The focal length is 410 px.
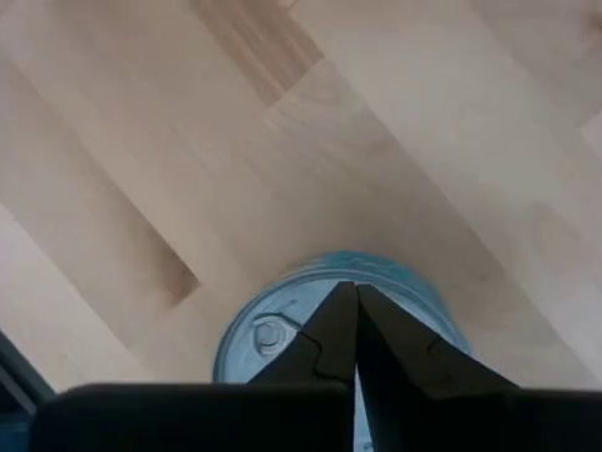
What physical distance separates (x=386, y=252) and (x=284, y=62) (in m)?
0.078

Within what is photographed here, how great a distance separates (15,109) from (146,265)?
8.2cm

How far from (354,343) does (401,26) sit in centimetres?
11.2

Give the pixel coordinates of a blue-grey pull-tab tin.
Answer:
(294, 320)

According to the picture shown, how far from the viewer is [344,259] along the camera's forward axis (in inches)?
5.87

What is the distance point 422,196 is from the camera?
0.142 meters

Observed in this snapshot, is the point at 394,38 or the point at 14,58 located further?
the point at 14,58

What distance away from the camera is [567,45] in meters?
0.126

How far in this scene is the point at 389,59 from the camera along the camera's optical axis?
0.138 meters

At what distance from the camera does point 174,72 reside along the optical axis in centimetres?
15.3

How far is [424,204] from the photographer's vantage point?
5.59 inches

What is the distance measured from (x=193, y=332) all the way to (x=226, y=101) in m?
0.092

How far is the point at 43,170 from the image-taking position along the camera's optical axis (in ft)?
0.557

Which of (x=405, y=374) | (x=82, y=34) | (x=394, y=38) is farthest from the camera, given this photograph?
(x=82, y=34)

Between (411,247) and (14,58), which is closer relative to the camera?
(411,247)

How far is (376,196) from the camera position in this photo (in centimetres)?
14.5

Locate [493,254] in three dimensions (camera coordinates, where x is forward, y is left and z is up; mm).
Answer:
(139, -68, -10)

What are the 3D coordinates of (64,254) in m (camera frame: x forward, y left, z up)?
(0.174, 0.099, -0.012)
